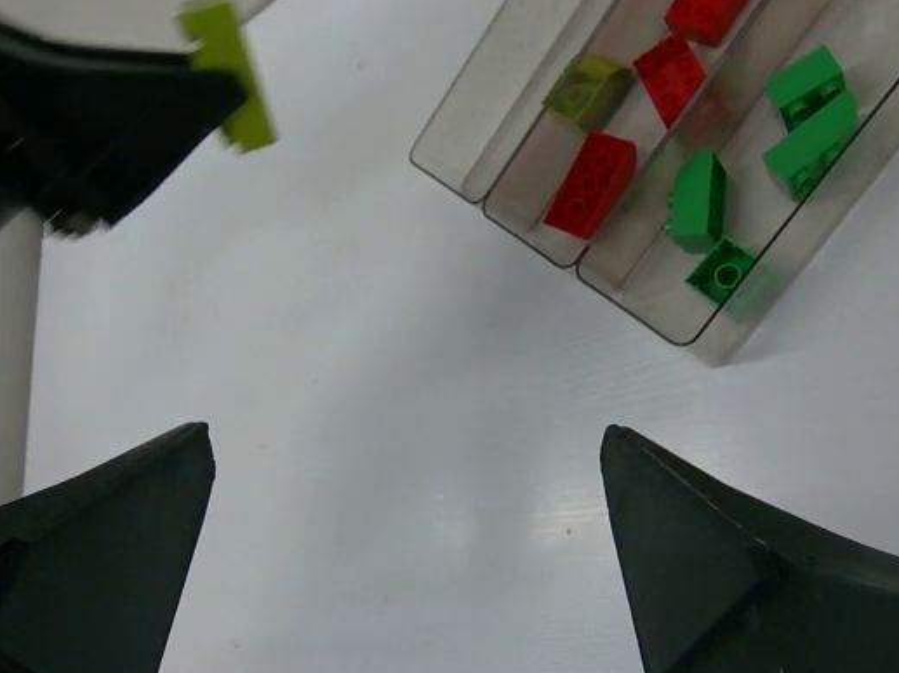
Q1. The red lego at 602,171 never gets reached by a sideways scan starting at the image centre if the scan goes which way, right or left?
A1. left

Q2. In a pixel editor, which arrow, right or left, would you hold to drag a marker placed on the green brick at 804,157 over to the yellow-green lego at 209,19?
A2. left

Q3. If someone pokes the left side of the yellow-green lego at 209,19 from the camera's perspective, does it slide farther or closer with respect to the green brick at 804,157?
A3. closer

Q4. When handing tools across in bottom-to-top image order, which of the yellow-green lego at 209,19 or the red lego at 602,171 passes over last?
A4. the yellow-green lego

